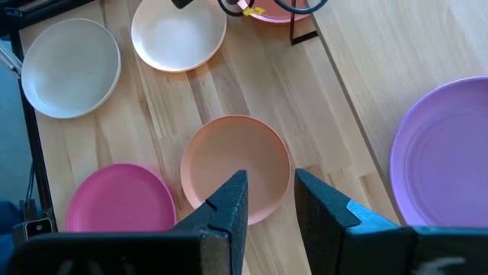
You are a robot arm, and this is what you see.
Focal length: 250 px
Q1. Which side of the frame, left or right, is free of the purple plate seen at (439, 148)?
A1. Left.

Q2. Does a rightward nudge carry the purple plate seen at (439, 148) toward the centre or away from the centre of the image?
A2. Away from the centre.

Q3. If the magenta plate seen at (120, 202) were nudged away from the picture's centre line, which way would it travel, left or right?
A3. Left.

